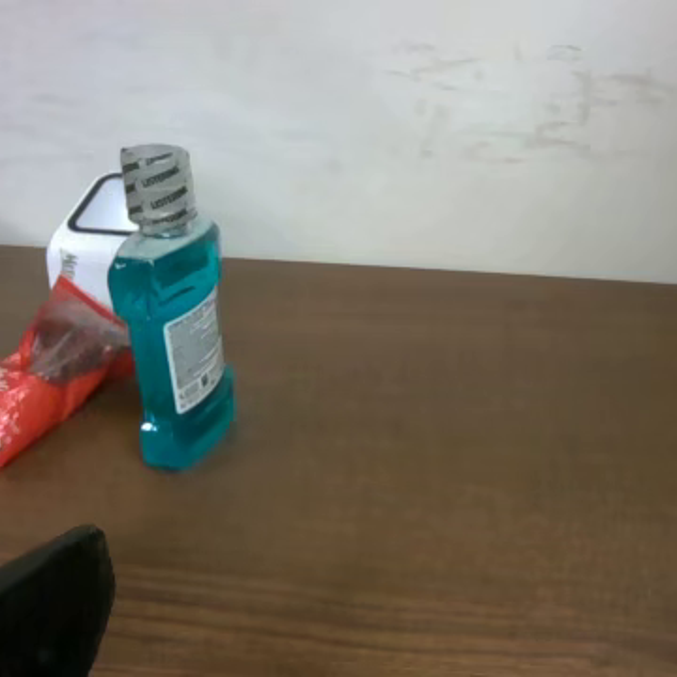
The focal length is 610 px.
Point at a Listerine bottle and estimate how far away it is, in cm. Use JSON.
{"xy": [166, 271], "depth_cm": 29.8}
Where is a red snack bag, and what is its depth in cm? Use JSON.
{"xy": [2, 401], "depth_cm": 34.1}
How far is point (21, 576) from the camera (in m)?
0.074
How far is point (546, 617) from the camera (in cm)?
28.2
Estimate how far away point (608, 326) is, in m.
0.545
